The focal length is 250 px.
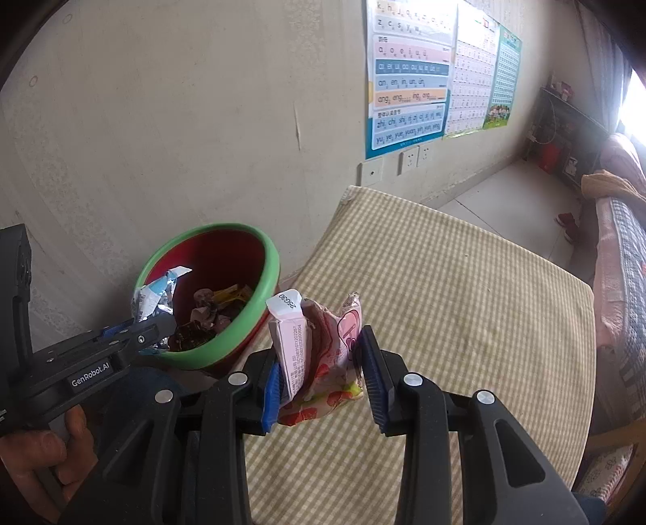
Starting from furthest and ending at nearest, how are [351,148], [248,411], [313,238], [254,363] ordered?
[313,238], [351,148], [254,363], [248,411]

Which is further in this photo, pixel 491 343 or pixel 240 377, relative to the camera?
pixel 491 343

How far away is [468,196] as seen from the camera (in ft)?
3.751

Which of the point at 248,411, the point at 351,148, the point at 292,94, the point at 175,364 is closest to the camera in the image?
the point at 248,411

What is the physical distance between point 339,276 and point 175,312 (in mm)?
311

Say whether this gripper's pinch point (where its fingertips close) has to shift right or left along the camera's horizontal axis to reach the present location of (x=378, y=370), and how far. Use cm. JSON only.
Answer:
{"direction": "right", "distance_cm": 1.8}

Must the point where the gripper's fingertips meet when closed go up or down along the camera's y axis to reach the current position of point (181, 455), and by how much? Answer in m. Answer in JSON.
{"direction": "down", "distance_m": 0.021}

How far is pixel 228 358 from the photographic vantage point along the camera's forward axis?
0.264 m

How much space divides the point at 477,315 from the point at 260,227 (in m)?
0.499

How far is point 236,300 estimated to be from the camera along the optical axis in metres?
0.448

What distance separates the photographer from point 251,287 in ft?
1.531

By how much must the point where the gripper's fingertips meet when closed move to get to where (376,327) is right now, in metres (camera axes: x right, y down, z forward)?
(0.063, 0.031, 0.163)

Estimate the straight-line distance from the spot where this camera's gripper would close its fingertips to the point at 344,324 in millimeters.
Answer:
29

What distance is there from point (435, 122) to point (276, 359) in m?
0.883

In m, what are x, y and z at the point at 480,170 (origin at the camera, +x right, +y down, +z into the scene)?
(0.898, -0.583, 1.128)

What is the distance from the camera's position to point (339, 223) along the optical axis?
39.9 centimetres

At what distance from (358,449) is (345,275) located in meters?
0.223

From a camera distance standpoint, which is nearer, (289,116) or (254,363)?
(254,363)

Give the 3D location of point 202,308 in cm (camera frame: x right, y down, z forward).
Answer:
(-22.4, 6.7, 41.5)

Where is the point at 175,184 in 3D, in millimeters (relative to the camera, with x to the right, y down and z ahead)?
(-278, -164, 385)

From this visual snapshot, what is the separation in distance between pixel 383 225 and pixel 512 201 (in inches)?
51.97

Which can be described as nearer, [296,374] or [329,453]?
[296,374]

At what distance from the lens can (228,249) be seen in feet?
1.370

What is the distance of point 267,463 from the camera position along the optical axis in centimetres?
20.3

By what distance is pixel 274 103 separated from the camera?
387 mm

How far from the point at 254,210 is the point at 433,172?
0.735 metres

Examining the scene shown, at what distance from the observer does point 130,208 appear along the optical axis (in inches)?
13.81
